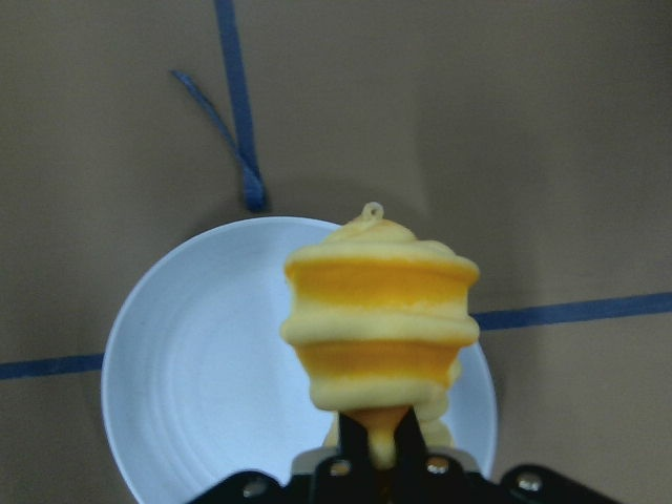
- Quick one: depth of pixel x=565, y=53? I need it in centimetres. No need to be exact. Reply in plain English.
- The estimated depth of pixel x=565, y=53 from the camera is 23 centimetres.
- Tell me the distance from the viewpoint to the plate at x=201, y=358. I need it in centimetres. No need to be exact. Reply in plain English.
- From the viewpoint of this photo, the plate at x=201, y=358 is 27 centimetres away.
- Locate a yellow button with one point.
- I don't see any yellow button in this image.
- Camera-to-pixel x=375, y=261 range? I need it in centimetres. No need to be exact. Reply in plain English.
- The estimated depth of pixel x=375, y=261 from the camera is 13 centimetres.
